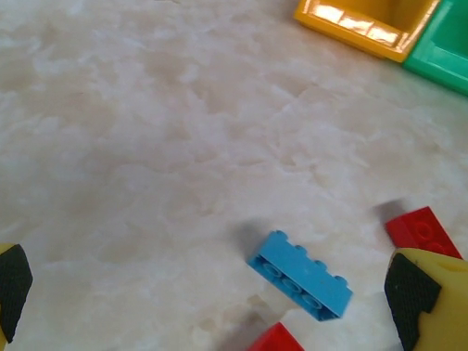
For someone standing across from the camera and looking straight back at it, is the blue brick @ (301, 274) to the right or left of the red brick @ (421, 231)?
[a] right
[b] left
=> a
If the blue brick @ (301, 274) were knocked directly away from the red brick @ (421, 231), would it slide toward the left or right edge of the picture?
[a] left
[b] right
=> a
